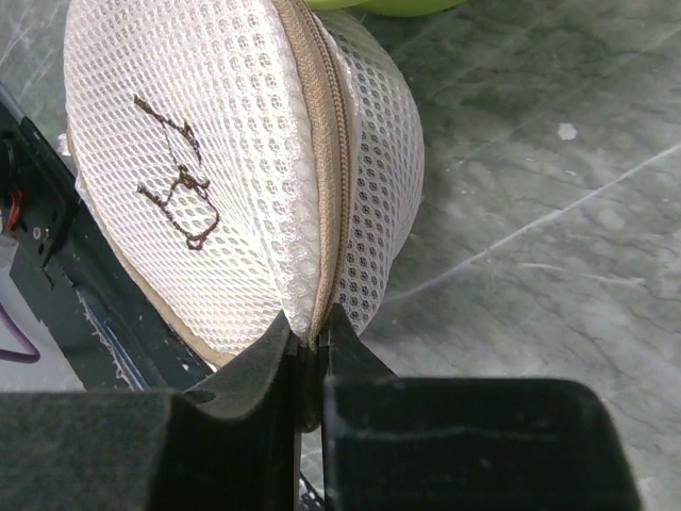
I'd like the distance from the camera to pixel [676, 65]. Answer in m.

0.171m

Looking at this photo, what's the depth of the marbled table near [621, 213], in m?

0.182m

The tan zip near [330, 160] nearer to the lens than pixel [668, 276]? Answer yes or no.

Yes

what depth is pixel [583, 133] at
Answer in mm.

187mm

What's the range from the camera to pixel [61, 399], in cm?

3.3cm

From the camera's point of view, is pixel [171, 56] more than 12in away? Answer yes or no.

No

